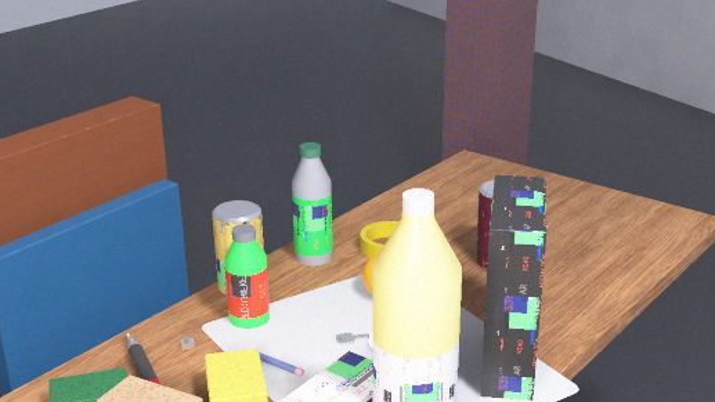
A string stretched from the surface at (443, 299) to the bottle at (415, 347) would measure 2.2in.
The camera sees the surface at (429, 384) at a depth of 39.9in.
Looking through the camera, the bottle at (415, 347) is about 39.1in away.
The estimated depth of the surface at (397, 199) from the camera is 68.1in.
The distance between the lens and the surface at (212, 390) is 45.5in.
